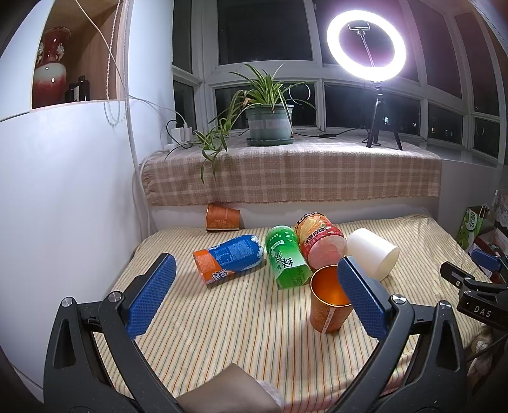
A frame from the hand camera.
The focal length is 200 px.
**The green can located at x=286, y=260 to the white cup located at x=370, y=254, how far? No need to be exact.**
15 cm

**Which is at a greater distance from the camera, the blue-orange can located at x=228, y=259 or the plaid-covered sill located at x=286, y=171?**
the plaid-covered sill

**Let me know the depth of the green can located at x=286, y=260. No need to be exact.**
30 cm

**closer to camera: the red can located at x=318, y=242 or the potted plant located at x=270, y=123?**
the red can

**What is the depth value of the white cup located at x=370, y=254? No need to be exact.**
28 cm

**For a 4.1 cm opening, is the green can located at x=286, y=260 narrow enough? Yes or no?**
no

